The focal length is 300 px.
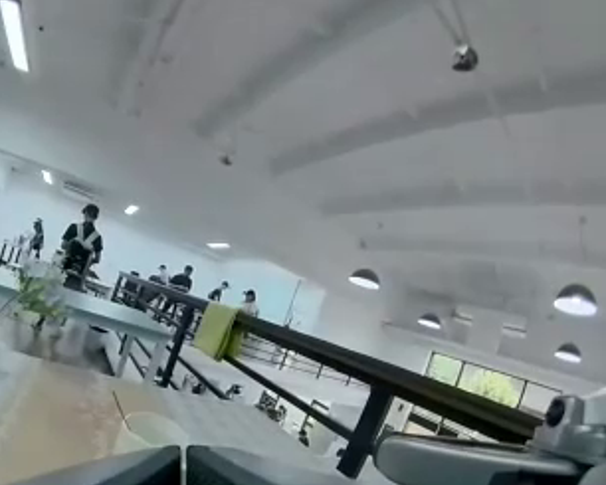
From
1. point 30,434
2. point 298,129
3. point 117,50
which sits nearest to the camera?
point 30,434

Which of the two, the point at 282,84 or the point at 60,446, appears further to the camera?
the point at 282,84

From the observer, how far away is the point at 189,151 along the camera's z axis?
406.2 centimetres

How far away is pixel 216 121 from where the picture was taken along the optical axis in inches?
150.83

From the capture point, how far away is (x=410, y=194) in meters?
4.33

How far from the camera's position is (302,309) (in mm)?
4979

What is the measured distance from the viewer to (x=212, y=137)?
4159 mm

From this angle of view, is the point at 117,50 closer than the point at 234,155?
Yes

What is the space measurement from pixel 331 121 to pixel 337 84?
0.53 m

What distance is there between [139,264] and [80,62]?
290.3 centimetres

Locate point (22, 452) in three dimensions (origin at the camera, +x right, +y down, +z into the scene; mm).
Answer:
(-345, 273, 206)

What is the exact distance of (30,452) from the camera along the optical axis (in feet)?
0.71

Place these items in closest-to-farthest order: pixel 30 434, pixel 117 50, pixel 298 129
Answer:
pixel 30 434 < pixel 117 50 < pixel 298 129

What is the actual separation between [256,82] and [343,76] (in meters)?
0.88

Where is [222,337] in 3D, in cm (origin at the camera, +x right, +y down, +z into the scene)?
(-32.7, 40.7, 122.0)

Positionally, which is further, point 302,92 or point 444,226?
point 444,226

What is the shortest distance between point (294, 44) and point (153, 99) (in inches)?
78.00

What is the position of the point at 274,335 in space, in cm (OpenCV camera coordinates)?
(-9.4, 34.4, 110.4)

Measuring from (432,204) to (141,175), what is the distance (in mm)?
3934

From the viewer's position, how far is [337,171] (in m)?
4.30

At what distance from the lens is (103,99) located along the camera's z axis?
336.1 cm

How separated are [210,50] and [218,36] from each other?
0.20 m

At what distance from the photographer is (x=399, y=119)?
3296 millimetres
